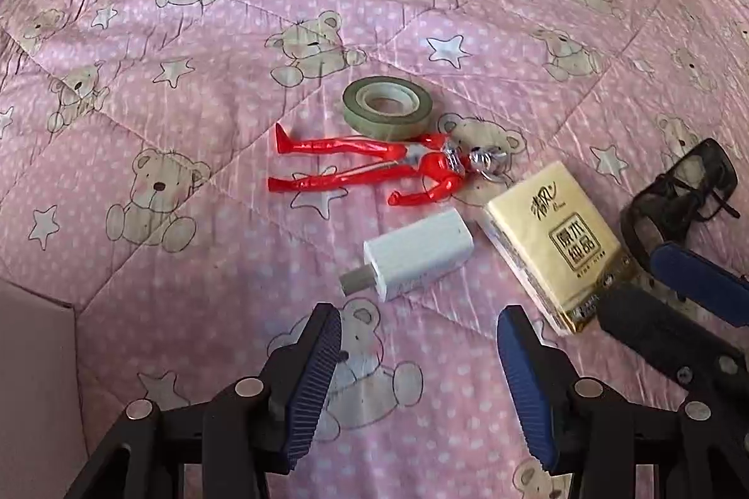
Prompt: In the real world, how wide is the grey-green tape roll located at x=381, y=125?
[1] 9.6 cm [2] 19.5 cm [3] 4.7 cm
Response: [3] 4.7 cm

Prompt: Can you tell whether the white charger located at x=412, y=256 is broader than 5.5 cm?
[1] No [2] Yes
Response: [1] No

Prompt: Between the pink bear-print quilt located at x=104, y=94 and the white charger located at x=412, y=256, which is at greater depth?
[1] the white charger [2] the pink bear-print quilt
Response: [2] the pink bear-print quilt

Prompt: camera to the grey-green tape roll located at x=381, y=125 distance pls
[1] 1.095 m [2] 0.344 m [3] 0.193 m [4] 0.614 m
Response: [3] 0.193 m

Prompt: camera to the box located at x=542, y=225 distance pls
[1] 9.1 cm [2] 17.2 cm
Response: [2] 17.2 cm

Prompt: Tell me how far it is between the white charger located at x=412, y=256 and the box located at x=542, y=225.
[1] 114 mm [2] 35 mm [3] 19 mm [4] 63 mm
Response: [4] 63 mm

